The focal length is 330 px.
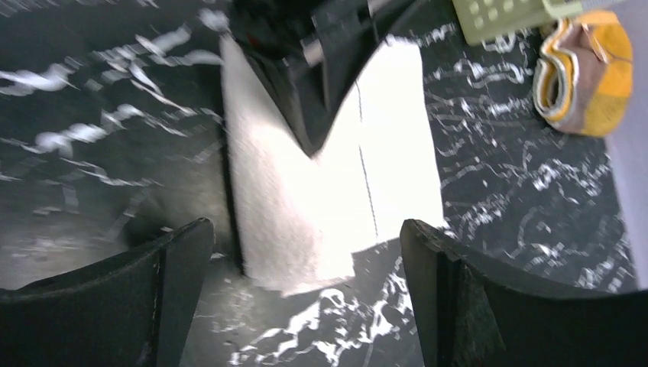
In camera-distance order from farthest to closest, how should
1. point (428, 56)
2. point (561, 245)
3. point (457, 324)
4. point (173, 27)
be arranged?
point (561, 245), point (428, 56), point (173, 27), point (457, 324)

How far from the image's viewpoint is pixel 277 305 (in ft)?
0.762

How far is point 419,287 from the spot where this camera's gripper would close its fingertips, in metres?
0.055

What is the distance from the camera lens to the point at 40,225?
17.4 centimetres

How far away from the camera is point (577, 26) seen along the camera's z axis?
40.4 centimetres

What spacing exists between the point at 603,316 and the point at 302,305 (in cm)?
21.2

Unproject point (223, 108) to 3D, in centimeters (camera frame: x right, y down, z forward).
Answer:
(-6.8, -5.3, 22.4)

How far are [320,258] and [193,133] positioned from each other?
115 mm

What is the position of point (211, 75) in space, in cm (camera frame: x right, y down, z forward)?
(-7.6, -7.5, 22.1)

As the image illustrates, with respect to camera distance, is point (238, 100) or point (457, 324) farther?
point (238, 100)

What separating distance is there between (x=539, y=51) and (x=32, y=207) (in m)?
0.513

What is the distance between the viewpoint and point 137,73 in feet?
0.658

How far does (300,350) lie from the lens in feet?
0.779

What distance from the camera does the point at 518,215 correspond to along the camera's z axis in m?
0.371

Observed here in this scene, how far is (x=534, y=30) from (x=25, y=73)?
503 millimetres

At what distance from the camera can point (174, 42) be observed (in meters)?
0.212

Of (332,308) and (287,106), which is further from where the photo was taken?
(332,308)

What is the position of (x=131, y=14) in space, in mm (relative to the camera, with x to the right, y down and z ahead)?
(-119, -105, 201)

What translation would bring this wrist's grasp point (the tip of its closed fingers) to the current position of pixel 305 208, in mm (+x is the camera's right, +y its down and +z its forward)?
(-4, -3, 63)

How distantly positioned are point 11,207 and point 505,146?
418 mm

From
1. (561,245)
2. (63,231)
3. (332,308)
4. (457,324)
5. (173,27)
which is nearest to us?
(457,324)

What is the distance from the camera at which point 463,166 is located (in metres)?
0.333

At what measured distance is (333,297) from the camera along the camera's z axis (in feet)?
0.830

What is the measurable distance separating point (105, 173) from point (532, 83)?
0.451 metres

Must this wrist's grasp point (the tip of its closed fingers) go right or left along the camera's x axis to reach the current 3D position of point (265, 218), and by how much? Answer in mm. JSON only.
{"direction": "left", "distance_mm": 29}

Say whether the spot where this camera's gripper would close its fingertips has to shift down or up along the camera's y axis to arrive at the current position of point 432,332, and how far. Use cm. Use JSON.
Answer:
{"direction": "down", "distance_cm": 3.1}

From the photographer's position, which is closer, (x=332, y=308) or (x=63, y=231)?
(x=63, y=231)
